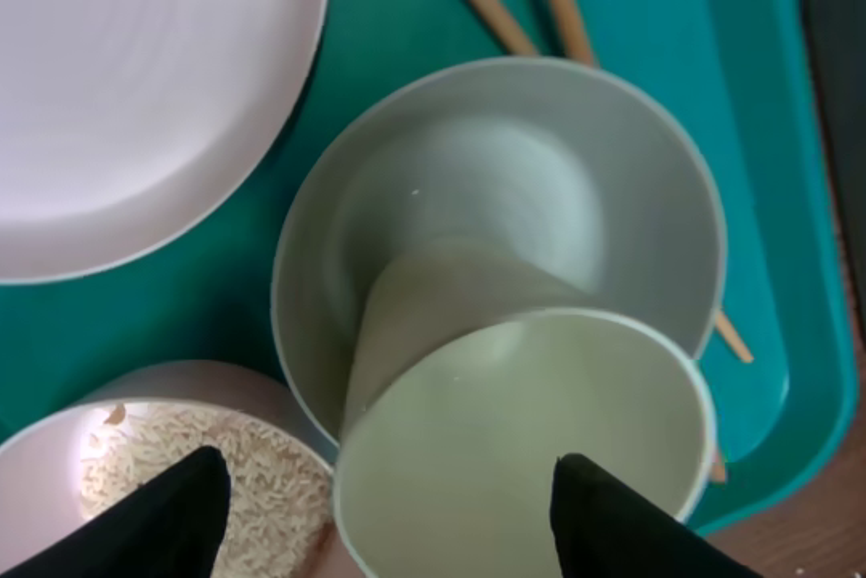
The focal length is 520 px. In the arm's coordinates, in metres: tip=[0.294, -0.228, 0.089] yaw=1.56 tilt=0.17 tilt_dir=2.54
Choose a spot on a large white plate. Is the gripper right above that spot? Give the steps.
Large white plate: pixel (71, 130)
Where the gripper would land: (368, 323)
Gap right in the image ≈ -0.088 m
Gap up in the image ≈ 0.058 m
Image right, in the arm's axes = (cos(yaw), sin(yaw)) = (cos(1.56), sin(1.56)) = (0.011, 1.000)
Image up, in the arm's axes = (-sin(yaw), cos(yaw)) = (-1.000, 0.011)
Move = gap right × image right + gap up × image up = -0.088 × (0.011, 1.000) + 0.058 × (-1.000, 0.011) = (-0.059, -0.087) m
Goal = tip + move = (0.294, -0.228) + (-0.059, -0.087) = (0.235, -0.315) m
Length of the move = √((-0.059)² + (-0.087)²) = 0.105 m
Lined up (within 0.02 m)? 0.105 ≥ 0.02, so no
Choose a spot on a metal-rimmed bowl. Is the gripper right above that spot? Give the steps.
Metal-rimmed bowl: pixel (518, 177)
Where the gripper would land: (368, 323)
Gap right in the image ≈ 0.048 m
Gap up in the image ≈ 0.046 m
Image right, in the arm's axes = (cos(yaw), sin(yaw)) = (cos(1.56), sin(1.56)) = (0.011, 1.000)
Image up, in the arm's axes = (-sin(yaw), cos(yaw)) = (-1.000, 0.011)
Move = gap right × image right + gap up × image up = 0.048 × (0.011, 1.000) + 0.046 × (-1.000, 0.011) = (-0.045, 0.049) m
Goal = tip + move = (0.294, -0.228) + (-0.045, 0.049) = (0.249, -0.179) m
Length of the move = √((-0.045)² + 0.049²) = 0.067 m
Lined up (within 0.02 m)? 0.067 ≥ 0.02, so no
